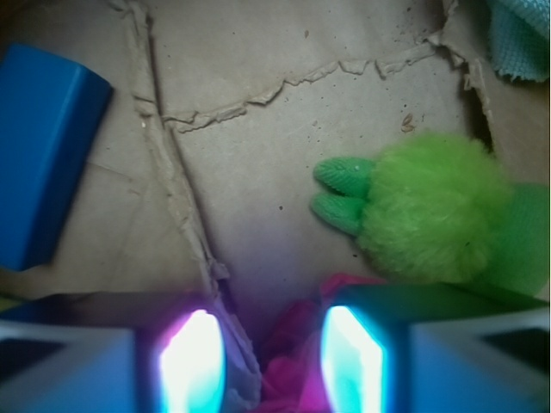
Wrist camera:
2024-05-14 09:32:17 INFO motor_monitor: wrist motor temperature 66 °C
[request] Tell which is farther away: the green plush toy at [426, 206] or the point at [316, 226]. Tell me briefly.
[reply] The point at [316, 226], I'd say.
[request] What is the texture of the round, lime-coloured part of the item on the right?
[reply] Fluffy and fuzzy
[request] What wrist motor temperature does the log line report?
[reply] 66 °C
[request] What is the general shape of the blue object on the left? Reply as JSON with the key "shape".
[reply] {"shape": "rectangular block"}
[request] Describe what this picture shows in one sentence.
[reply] A gripper's two blurry, brightly lit fingers reach over a worn cardboard surface holding a blue block, a fuzzy green item, and some pink and teal material.
